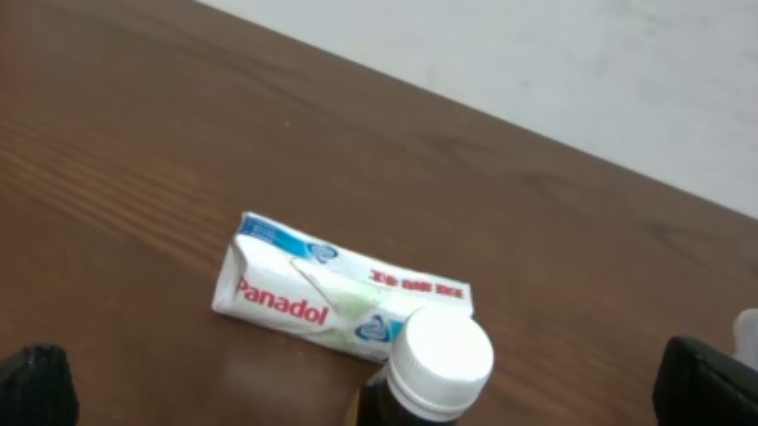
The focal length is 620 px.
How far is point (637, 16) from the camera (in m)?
0.547
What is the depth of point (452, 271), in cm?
40.1
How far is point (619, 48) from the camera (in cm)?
56.3
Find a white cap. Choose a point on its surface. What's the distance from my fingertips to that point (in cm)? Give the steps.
Where the fingertips would meet: at (344, 373), depth ≈ 9.5 cm
White cap: at (441, 362), depth ≈ 18.3 cm
Ahead = object depth - fingertip depth = 18.3 - 9.5 = 8.8 cm
Right of the fingertips ≈ 2.8 cm
Down from the fingertips ≈ 2.8 cm
Total distance = sqrt(ahead^2 + right^2 + down^2) = sqrt(8.8^2 + 2.8^2 + 2.8^2) = 9.6 cm
